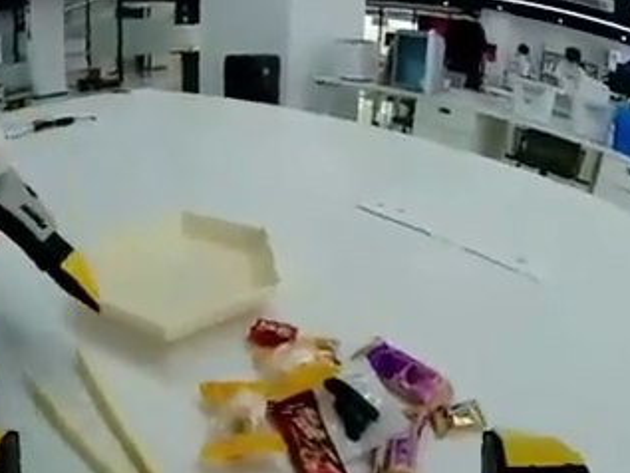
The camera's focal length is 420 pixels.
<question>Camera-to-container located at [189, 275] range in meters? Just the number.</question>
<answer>0.424</answer>
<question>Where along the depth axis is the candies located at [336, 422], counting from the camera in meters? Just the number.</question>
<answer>0.265</answer>
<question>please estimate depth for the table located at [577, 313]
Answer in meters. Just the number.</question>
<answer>0.432</answer>
